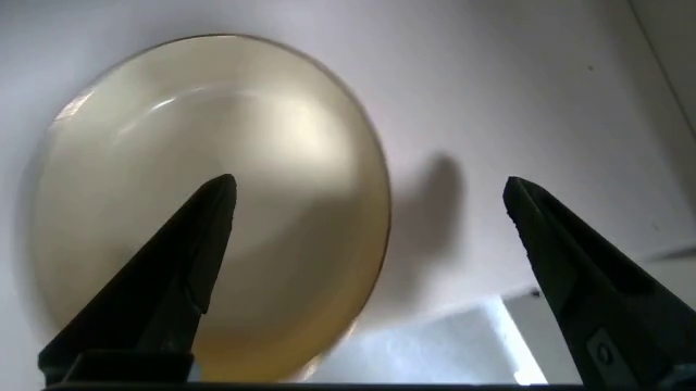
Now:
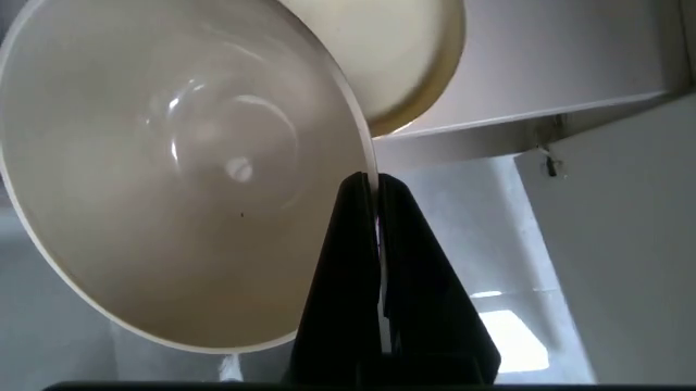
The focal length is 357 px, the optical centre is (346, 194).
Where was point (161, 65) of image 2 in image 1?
out of view
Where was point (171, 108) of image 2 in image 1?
out of view
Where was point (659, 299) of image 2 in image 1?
out of view
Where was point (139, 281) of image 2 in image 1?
out of view
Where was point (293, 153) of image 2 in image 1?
out of view
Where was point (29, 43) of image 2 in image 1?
out of view
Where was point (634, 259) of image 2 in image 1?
out of view
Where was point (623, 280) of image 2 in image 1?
out of view
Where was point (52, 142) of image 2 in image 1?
out of view
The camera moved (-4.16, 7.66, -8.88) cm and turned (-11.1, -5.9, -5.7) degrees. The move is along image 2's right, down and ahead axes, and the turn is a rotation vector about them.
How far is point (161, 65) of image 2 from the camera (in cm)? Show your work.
In image 1: out of view, so can't triangulate
Depth ≈ 15.9 cm
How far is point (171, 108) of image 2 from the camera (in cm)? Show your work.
In image 1: out of view, so can't triangulate
Depth ≈ 17.5 cm
